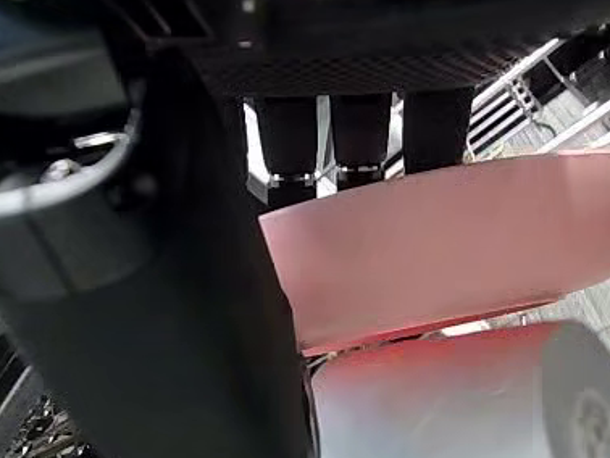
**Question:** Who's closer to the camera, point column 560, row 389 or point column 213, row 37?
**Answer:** Point column 213, row 37

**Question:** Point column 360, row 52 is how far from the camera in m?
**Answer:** 0.06 m

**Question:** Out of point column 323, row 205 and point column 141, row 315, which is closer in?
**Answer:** Point column 141, row 315

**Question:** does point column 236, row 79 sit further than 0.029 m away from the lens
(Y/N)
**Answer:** Y

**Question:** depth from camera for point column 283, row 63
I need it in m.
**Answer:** 0.07 m

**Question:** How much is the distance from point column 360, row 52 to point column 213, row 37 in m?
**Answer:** 0.02 m

